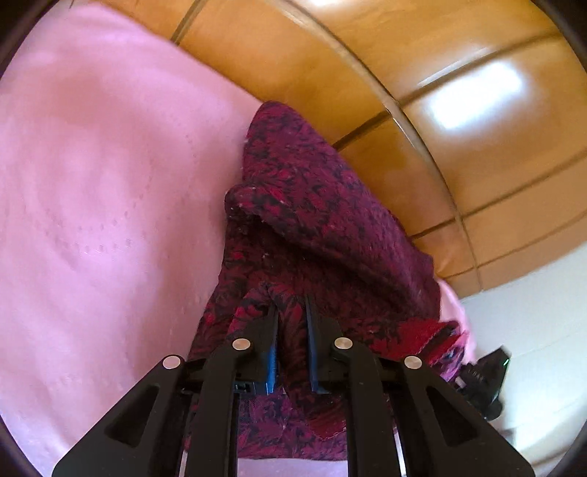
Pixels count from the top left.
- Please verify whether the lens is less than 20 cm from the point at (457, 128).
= no
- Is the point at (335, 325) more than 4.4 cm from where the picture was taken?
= yes
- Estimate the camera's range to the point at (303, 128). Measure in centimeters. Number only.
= 20.5
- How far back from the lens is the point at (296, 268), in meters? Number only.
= 0.175
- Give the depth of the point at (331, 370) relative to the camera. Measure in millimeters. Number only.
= 71
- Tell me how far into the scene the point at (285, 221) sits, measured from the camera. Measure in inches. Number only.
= 6.0
